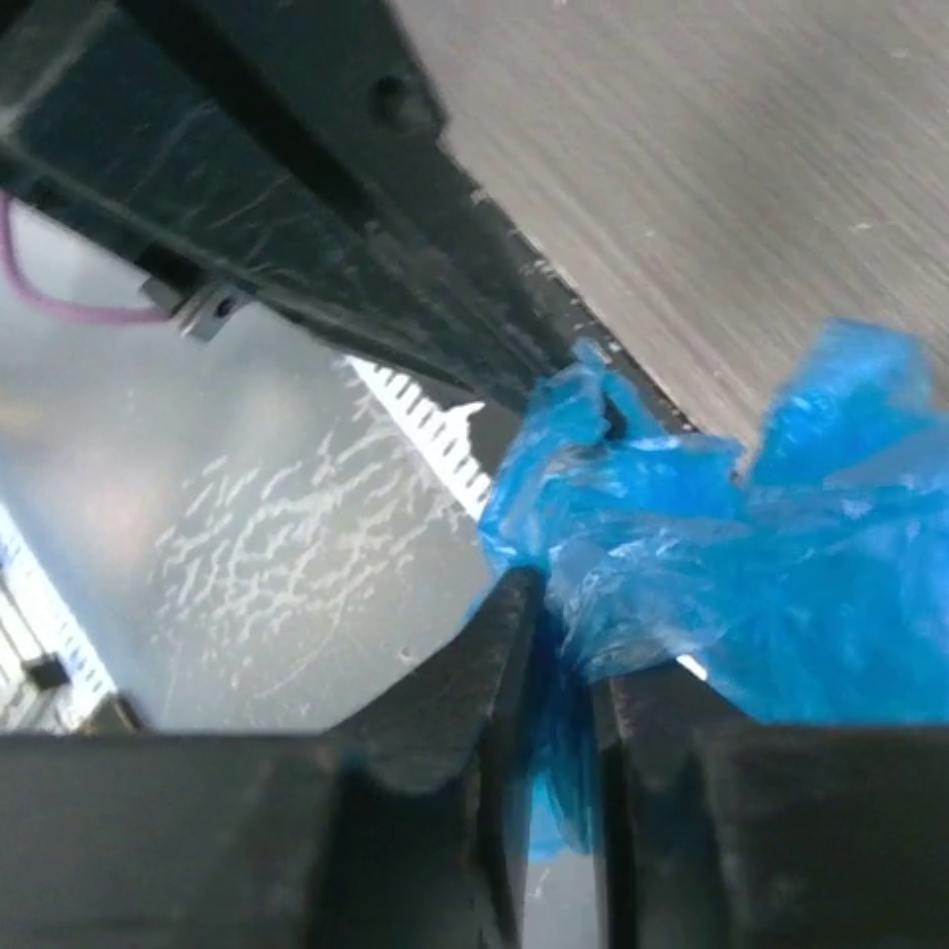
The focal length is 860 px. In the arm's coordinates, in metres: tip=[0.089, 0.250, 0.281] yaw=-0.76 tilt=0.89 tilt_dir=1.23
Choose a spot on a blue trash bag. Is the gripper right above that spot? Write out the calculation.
Blue trash bag: pixel (944, 568)
Going straight down, the gripper lands at: (833, 481)
Gap right in the picture ≈ 0.062 m
Gap up in the picture ≈ 0.008 m (measured parallel to the ground, though from here the point appears below the landing spot)
Picture right, in the arm's axes = (cos(yaw), sin(yaw)) = (cos(-0.76), sin(-0.76)) = (0.725, -0.689)
Picture up, in the arm's axes = (-sin(yaw), cos(yaw)) = (0.689, 0.725)
Move = gap right × picture right + gap up × picture up = 0.062 × (0.725, -0.689) + 0.008 × (0.689, 0.725) = (0.050, -0.037) m
Target = tip + move = (0.089, 0.250) + (0.050, -0.037) = (0.139, 0.213) m
Distance to move = √(0.050² + (-0.037)²) = 0.062 m
Lined up (within 0.02 m)? 0.062 ≥ 0.02, so no
